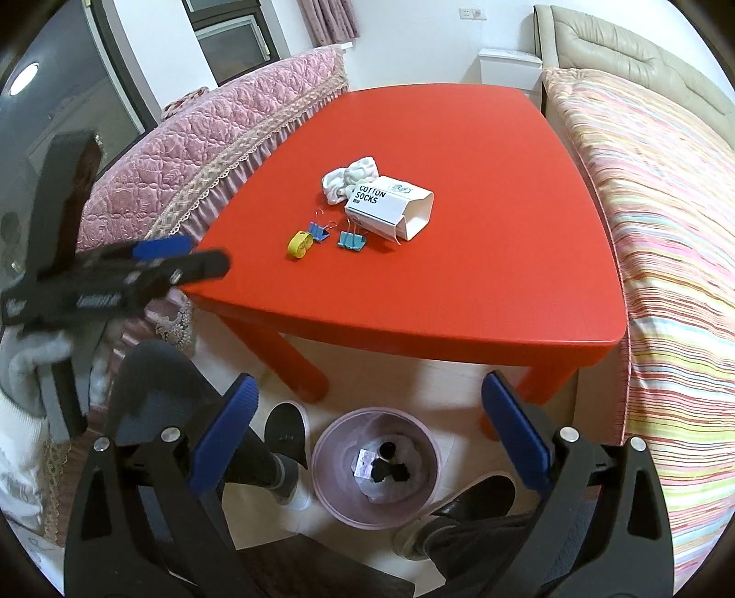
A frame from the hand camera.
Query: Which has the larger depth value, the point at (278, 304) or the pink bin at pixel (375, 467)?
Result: The pink bin at pixel (375, 467).
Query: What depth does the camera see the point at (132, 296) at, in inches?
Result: 3.9 inches.
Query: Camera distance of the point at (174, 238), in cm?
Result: 20.4 centimeters.
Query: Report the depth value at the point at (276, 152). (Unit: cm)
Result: 49.3 centimeters.
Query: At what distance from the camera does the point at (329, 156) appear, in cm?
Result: 41.9 centimeters.
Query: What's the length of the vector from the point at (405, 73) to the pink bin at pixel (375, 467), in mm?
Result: 2207 millimeters.
